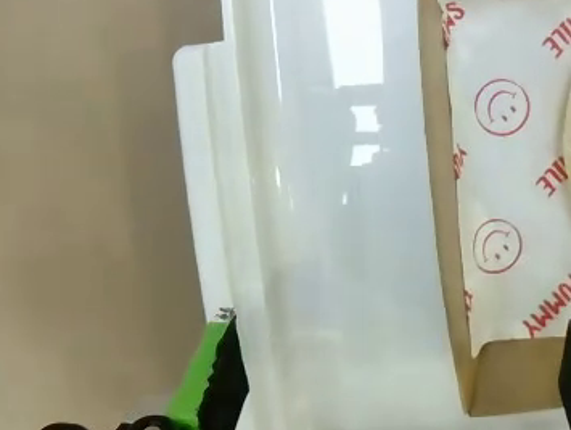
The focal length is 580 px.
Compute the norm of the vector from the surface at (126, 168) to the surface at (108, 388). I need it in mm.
90 mm
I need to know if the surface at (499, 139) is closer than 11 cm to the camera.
no
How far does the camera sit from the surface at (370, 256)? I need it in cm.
18.6 cm
